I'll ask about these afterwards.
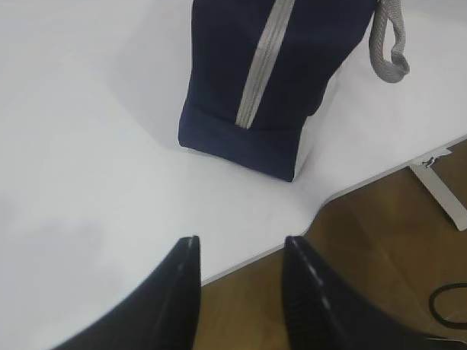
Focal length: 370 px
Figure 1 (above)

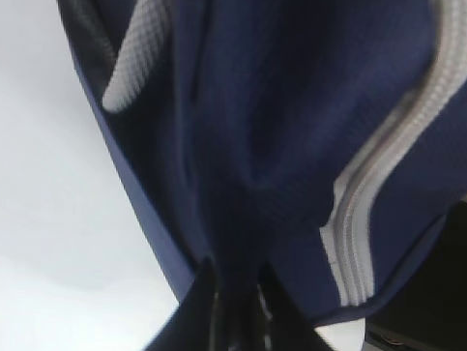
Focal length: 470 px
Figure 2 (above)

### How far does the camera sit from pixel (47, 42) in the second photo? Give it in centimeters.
It's about 33.2 cm away.

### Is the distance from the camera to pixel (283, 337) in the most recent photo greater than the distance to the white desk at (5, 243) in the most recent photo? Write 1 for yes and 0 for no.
0

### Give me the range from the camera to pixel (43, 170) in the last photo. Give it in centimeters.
32.9 cm.

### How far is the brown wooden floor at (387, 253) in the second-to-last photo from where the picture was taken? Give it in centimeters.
It's roughly 119.2 cm from the lens.

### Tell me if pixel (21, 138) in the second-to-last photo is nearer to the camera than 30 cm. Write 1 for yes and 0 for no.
0

